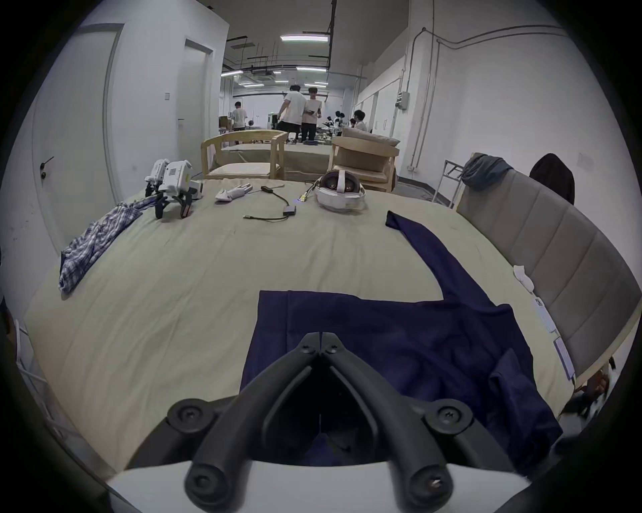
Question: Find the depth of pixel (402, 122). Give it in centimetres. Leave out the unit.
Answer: 300.8

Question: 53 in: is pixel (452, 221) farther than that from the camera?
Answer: no

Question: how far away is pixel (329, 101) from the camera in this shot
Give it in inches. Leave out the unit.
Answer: 224.9

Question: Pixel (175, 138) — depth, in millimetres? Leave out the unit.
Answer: 1759

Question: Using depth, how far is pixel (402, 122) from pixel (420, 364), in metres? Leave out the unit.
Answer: 4.282

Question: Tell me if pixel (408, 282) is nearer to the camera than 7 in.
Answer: no

